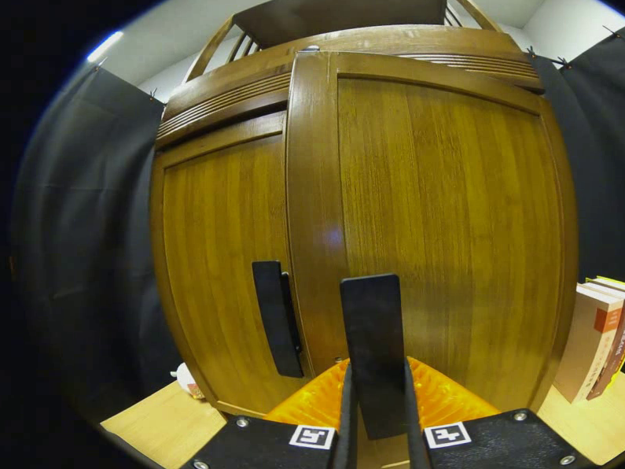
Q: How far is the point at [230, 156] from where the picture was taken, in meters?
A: 0.299 m
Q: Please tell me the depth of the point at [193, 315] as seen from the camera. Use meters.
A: 0.334 m
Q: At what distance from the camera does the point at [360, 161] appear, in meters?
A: 0.165 m
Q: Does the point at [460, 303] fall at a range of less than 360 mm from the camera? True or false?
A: true
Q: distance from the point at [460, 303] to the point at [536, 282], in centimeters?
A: 9.4 cm
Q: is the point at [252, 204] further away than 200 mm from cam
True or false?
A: true
